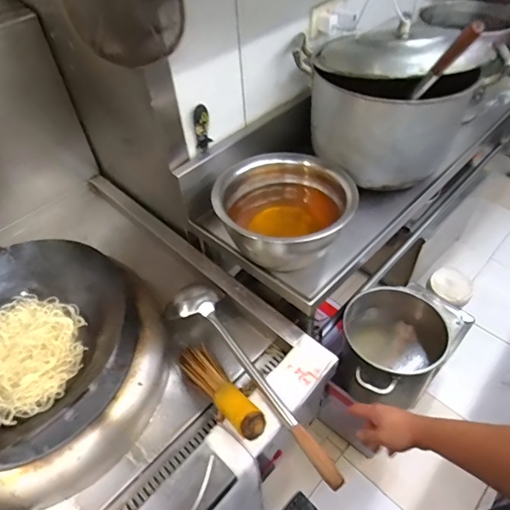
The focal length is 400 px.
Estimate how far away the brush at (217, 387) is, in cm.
79.3
